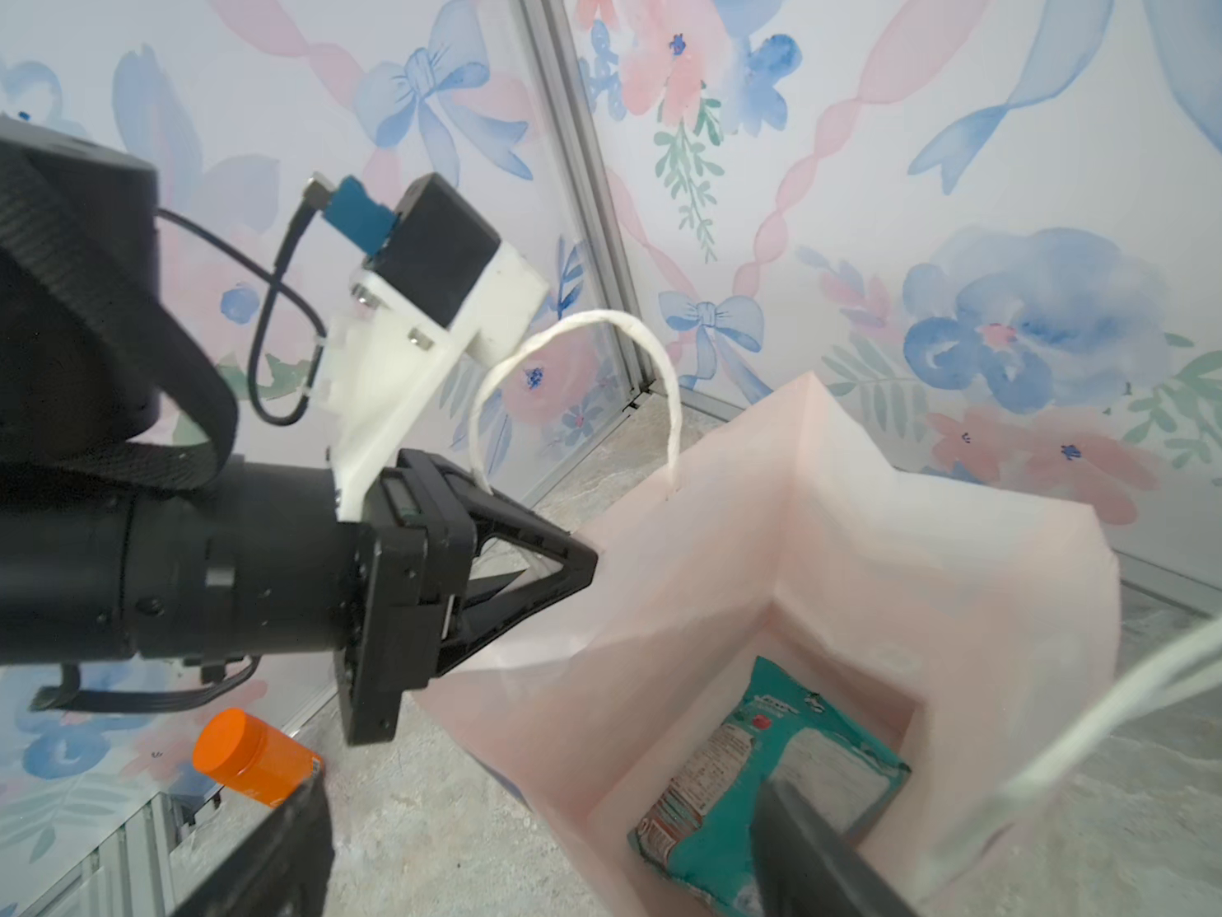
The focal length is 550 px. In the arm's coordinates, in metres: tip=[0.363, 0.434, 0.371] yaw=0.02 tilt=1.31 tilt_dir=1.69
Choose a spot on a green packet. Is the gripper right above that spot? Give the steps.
Green packet: pixel (786, 736)
Spot straight below the gripper: below the image
Error right in the image ≈ 0.067 m
Error up in the image ≈ 0.125 m
Image right, in the arm's axes = (cos(yaw), sin(yaw)) = (cos(0.02), sin(0.02)) = (1.000, 0.020)
Image up, in the arm's axes = (-sin(yaw), cos(yaw)) = (-0.020, 1.000)
Move = error right × image right + error up × image up = 0.067 × (1.000, 0.020) + 0.125 × (-0.020, 1.000) = (0.065, 0.126) m
New position = tip + move = (0.363, 0.434) + (0.065, 0.126) = (0.428, 0.560) m
Length of the move = √(0.065² + 0.126²) = 0.142 m
Lined up (within 0.02 m)? 0.142 ≥ 0.02, so no
